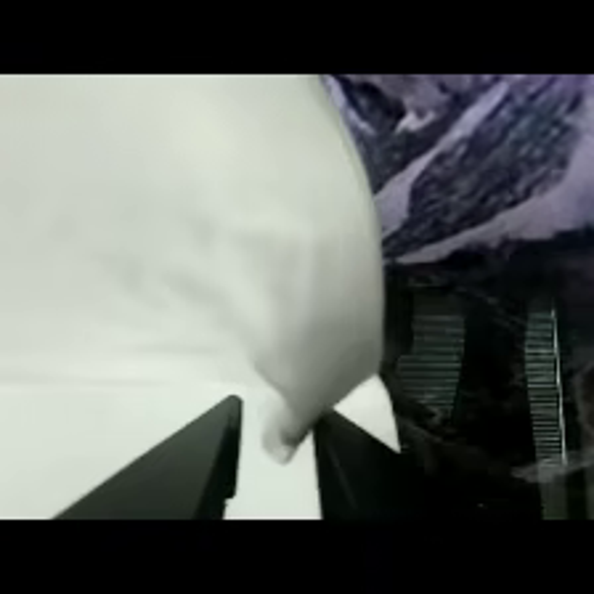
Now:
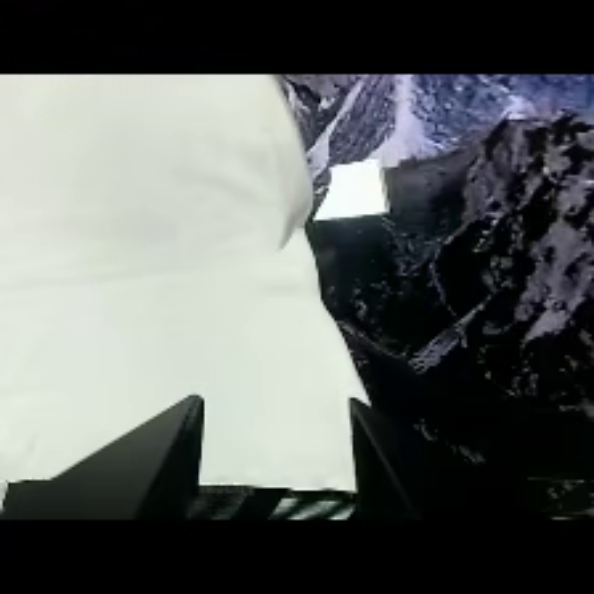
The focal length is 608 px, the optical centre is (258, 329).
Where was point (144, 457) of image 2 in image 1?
on the gripper
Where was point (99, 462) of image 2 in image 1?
on the gripper
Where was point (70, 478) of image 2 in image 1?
on the gripper
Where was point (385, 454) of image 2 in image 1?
on the gripper
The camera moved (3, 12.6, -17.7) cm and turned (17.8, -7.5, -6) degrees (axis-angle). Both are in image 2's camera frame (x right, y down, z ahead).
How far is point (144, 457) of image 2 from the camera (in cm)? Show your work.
Same point in image 1: it moves with the camera, so can't triangulate
Depth ≈ 12.2 cm
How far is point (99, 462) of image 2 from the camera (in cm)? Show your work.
Same point in image 1: it moves with the camera, so can't triangulate
Depth ≈ 12.1 cm
